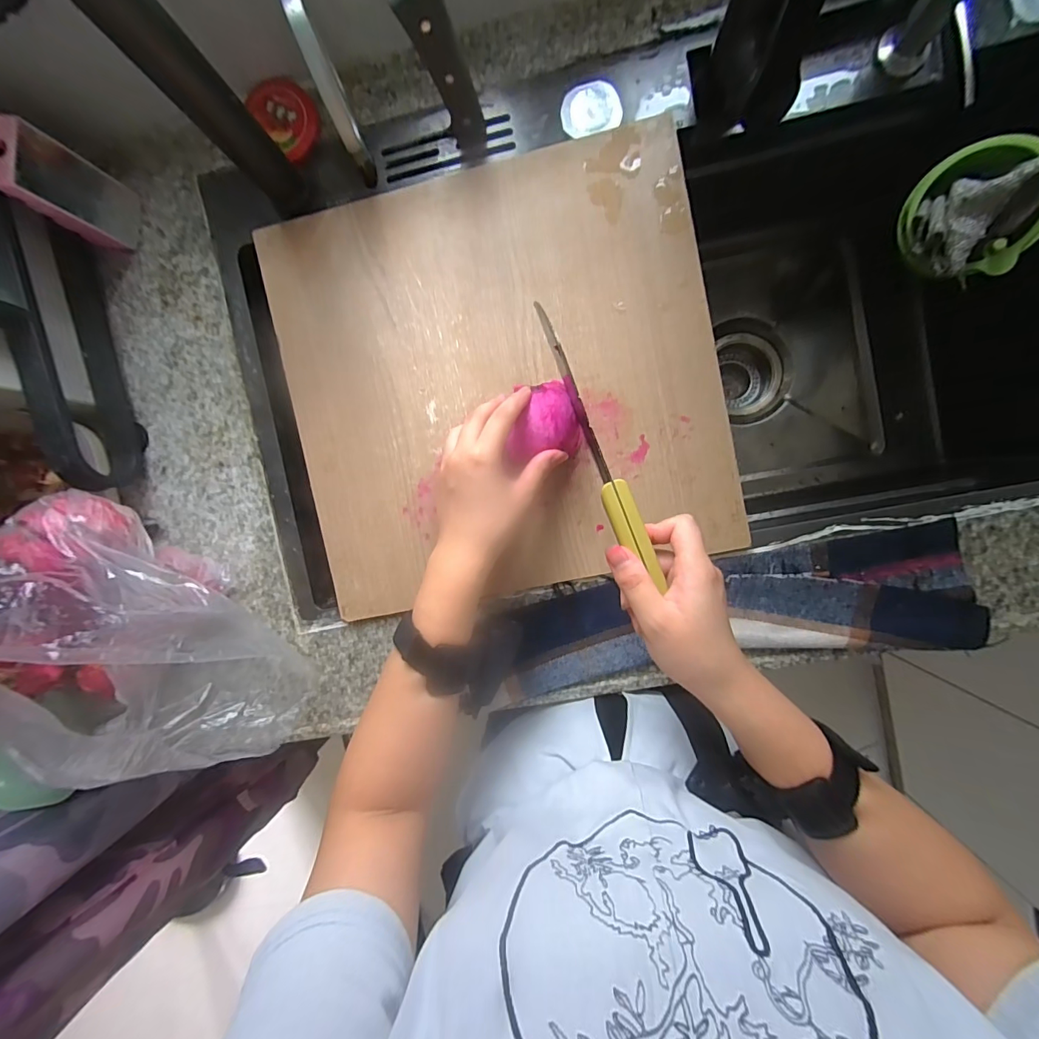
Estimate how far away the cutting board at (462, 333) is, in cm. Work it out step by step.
Edges: (459, 171), (554, 582)
Real size ≈ 38.8 cm
Size in pixels = √((554 − 459)² + (582 − 171)²) = 422 px
Focal length ≈ 440 px
Depth = focal length × real size / size in pixels = 440 × 38.8 / 422 = 40.5 cm
